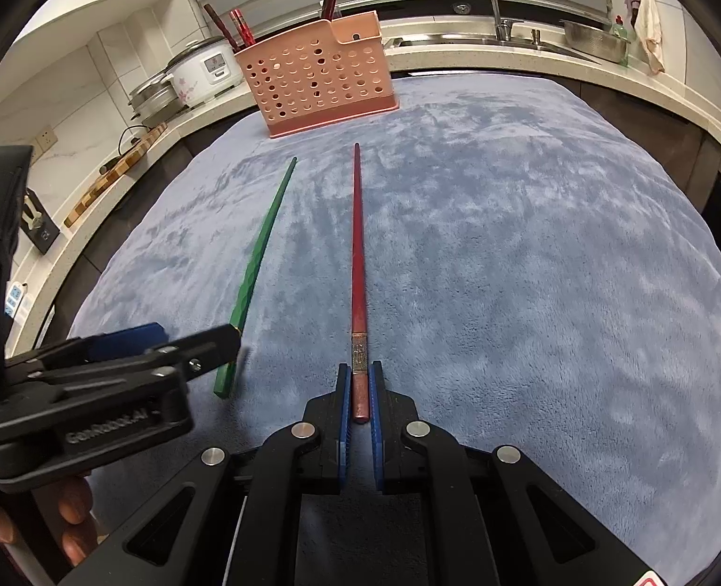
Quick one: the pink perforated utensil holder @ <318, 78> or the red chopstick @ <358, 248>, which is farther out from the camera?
the pink perforated utensil holder

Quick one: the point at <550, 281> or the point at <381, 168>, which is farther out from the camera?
the point at <381, 168>

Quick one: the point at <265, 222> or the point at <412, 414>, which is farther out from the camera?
the point at <265, 222>

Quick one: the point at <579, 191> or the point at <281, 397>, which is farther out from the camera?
the point at <579, 191>

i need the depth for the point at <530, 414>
9.4 cm

